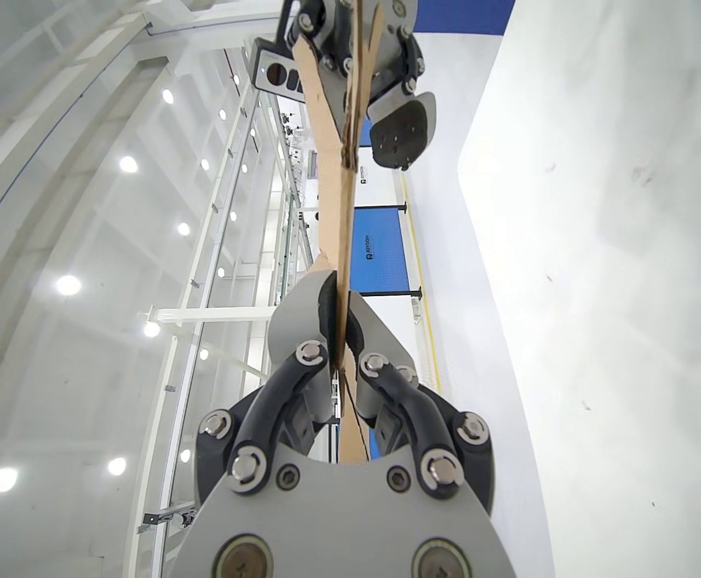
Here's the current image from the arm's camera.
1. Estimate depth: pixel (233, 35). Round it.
608 centimeters.
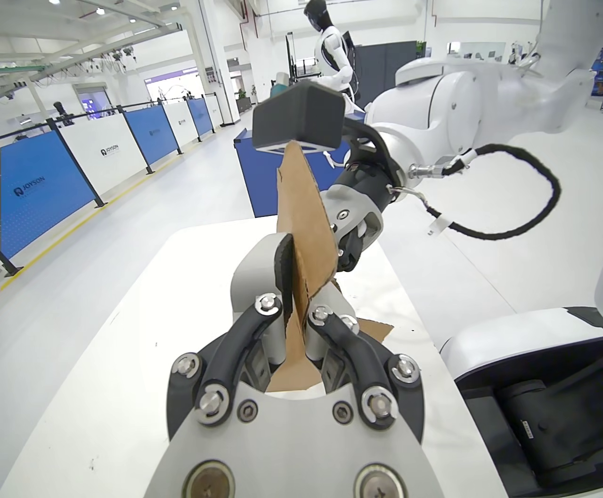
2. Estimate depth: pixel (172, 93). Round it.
597 centimeters.
